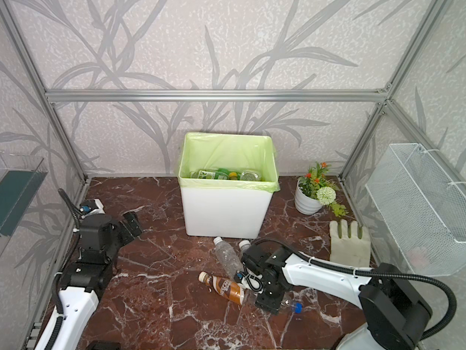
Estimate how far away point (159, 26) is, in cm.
82.8
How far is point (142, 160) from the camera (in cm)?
122.7
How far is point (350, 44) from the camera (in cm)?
87.0
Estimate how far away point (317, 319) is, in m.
0.847
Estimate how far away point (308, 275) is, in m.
0.574
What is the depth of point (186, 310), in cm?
86.3
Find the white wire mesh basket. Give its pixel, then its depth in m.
(435, 236), 0.781 m
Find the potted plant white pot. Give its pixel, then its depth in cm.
(315, 190), 100.4 cm
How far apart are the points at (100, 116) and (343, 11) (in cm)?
87.3
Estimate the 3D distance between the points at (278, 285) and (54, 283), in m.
0.509
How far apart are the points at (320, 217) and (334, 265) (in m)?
0.594
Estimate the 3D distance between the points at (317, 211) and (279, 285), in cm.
51.0
